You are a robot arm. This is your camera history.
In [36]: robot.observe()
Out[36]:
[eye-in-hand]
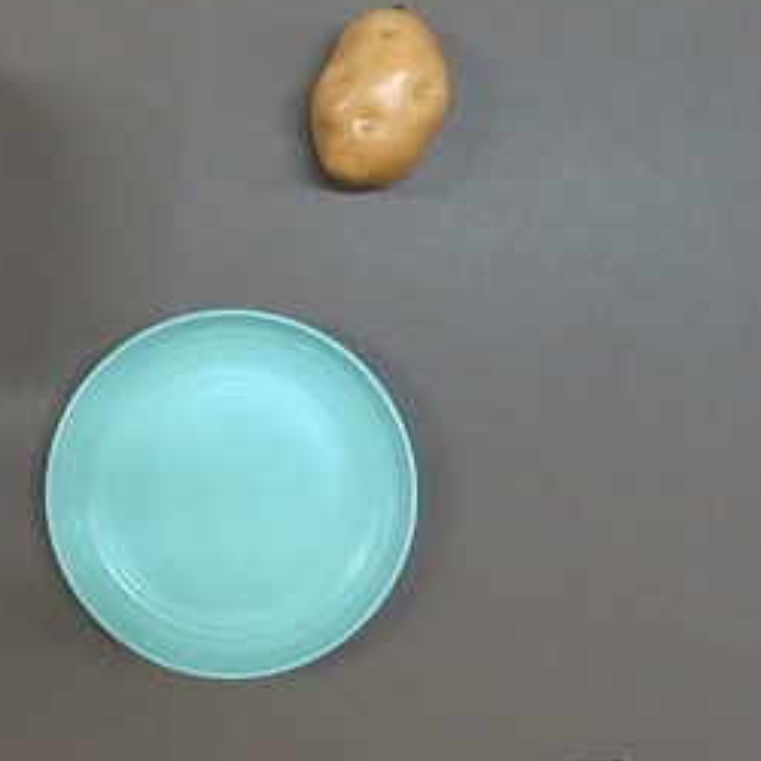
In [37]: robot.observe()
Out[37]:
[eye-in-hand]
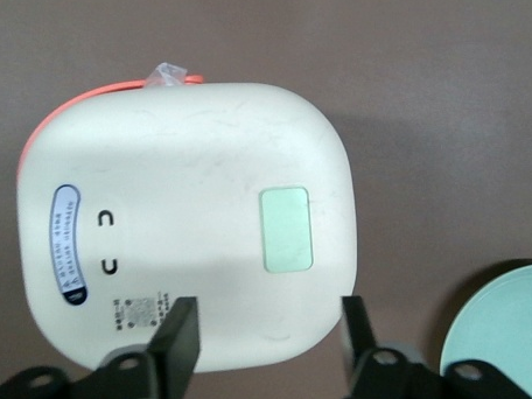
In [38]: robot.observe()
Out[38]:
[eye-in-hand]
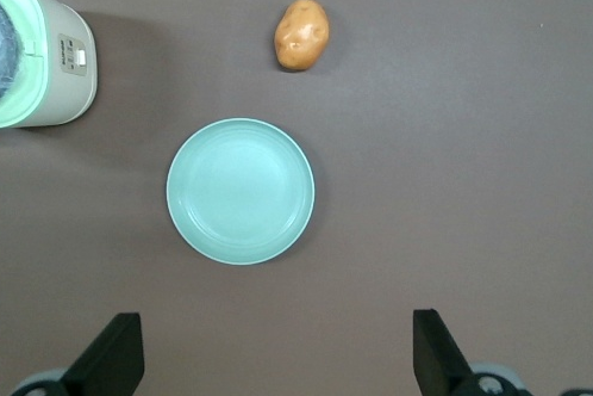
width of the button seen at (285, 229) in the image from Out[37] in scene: 2.6 cm
